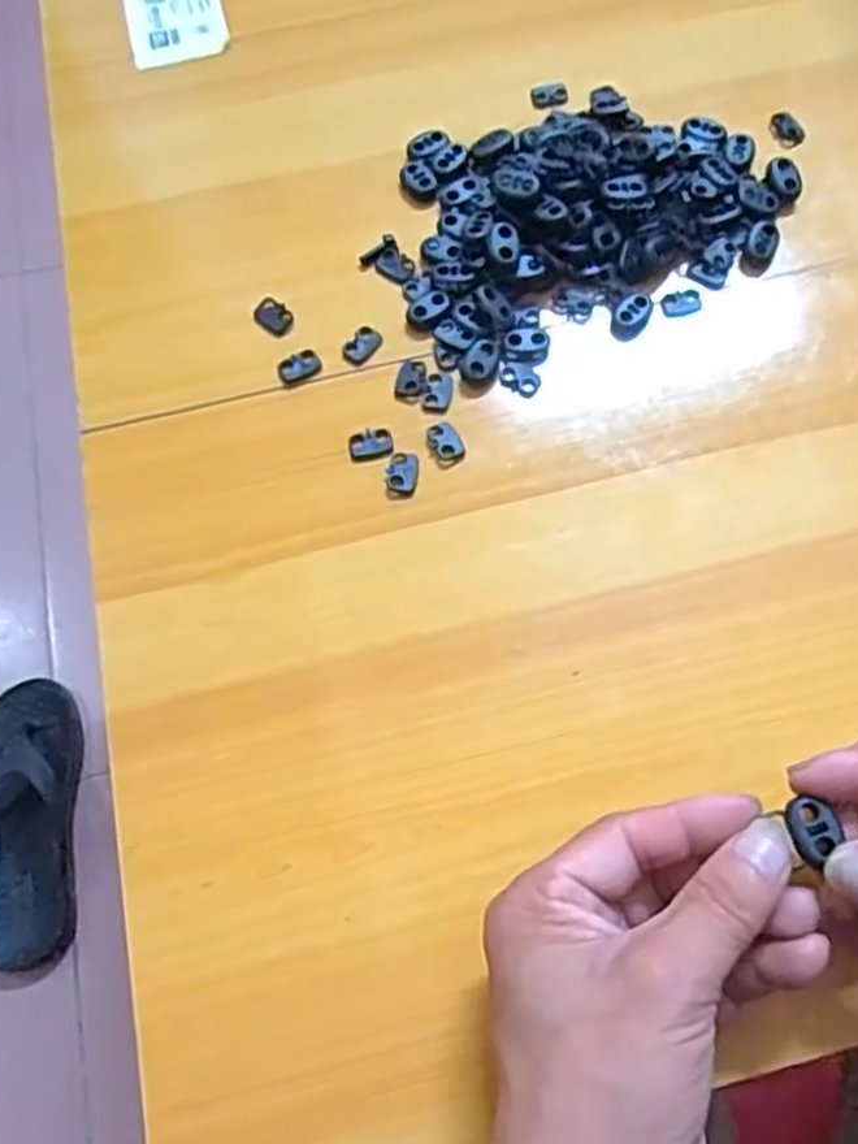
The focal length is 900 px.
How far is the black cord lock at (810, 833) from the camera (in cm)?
27.0
